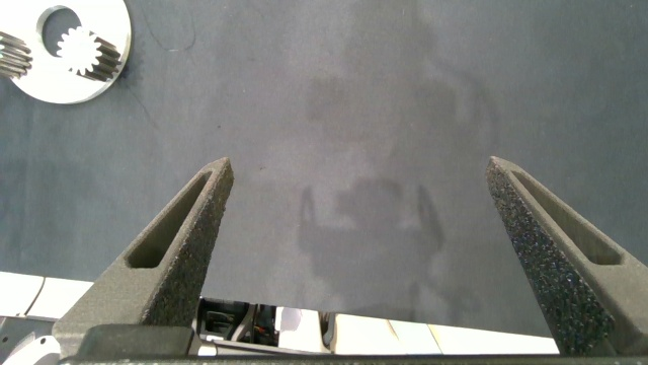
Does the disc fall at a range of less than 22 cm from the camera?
No.
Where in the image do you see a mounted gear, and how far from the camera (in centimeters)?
(83, 53), 28.6 cm
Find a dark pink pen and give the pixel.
No dark pink pen in view, so I can't say.
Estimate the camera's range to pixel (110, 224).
About 32.7 cm.
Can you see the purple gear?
No.
